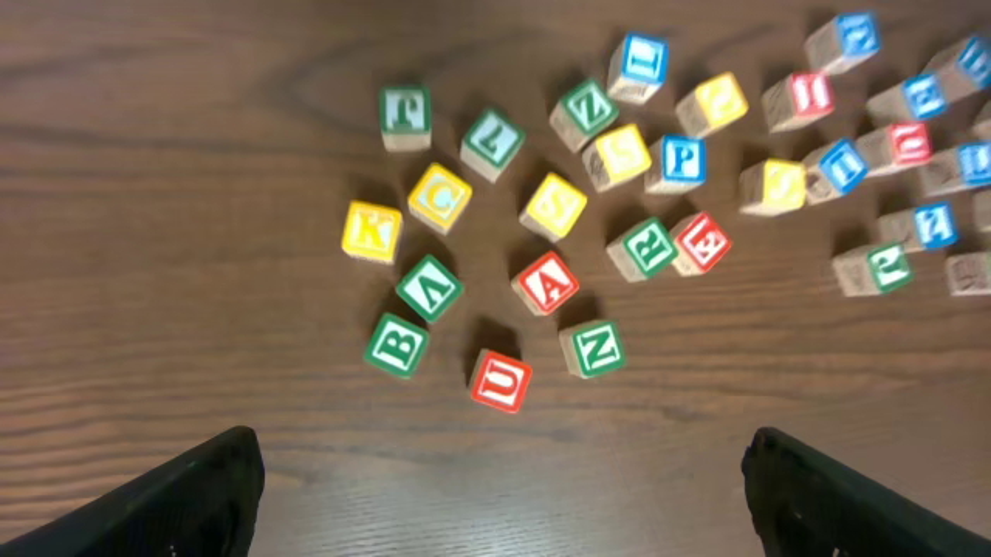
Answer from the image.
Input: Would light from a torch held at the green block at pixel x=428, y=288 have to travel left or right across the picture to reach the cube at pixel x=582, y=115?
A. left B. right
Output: B. right
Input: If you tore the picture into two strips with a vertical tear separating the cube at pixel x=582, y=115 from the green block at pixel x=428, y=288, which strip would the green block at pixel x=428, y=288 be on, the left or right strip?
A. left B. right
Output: A. left
